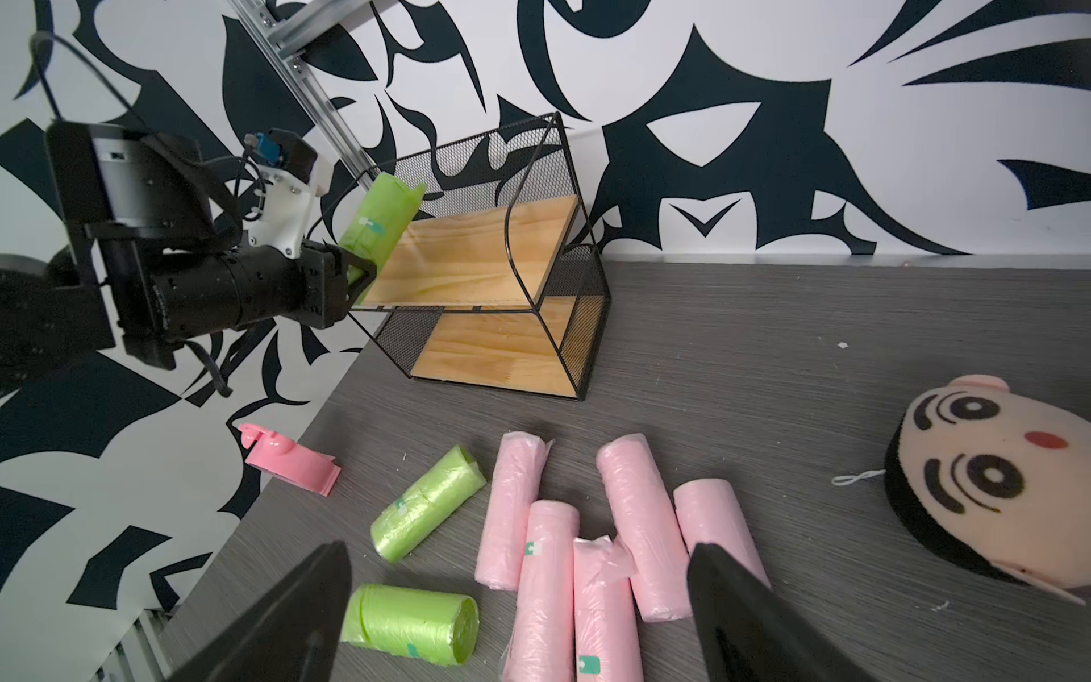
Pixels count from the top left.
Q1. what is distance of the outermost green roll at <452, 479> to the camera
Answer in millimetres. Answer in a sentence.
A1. The camera is separated from the outermost green roll at <452, 479> by 429 millimetres.

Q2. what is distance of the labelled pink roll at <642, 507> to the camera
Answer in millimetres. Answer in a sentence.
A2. The camera is separated from the labelled pink roll at <642, 507> by 333 millimetres.

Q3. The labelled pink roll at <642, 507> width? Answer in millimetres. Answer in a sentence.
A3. A gripper closing on the labelled pink roll at <642, 507> needs an opening of about 50 millimetres.

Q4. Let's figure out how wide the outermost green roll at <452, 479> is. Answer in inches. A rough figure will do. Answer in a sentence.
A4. A grasp on the outermost green roll at <452, 479> requires a jaw opening of about 2 inches.

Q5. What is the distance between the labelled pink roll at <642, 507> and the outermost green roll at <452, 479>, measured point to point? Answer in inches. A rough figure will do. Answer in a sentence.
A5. The real-world distance between the labelled pink roll at <642, 507> and the outermost green roll at <452, 479> is approximately 8 inches.

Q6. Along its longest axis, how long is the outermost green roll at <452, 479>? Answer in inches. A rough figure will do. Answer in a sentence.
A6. End to end, the outermost green roll at <452, 479> spans about 6 inches.

